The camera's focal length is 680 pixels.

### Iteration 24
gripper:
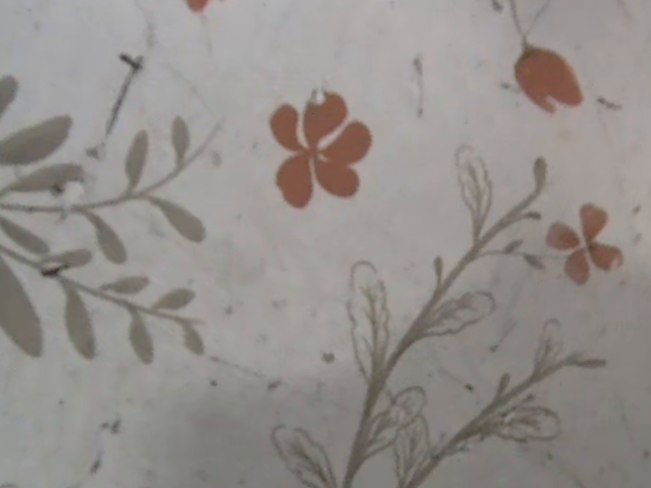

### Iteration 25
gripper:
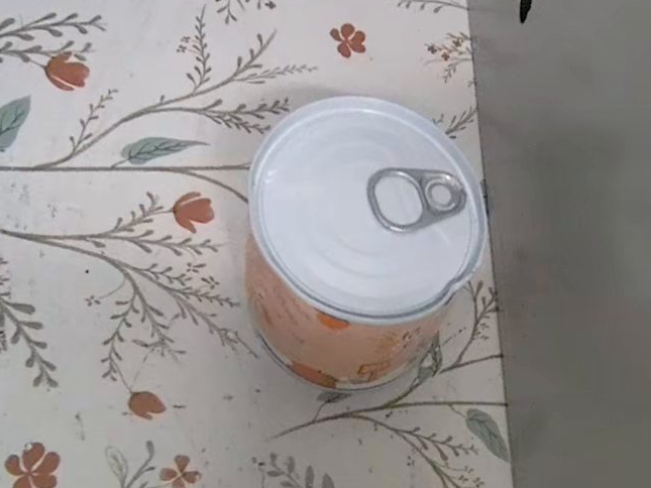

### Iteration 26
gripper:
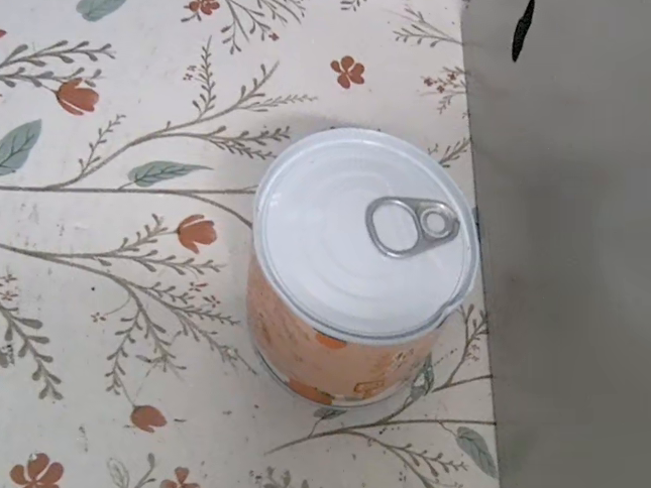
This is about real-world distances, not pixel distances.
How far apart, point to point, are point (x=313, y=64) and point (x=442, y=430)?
173 mm
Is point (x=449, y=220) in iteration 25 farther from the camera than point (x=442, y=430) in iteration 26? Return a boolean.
false
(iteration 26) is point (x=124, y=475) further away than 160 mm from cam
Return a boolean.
true
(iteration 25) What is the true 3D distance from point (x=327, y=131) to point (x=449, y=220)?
47 mm
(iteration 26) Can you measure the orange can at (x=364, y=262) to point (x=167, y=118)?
132 mm
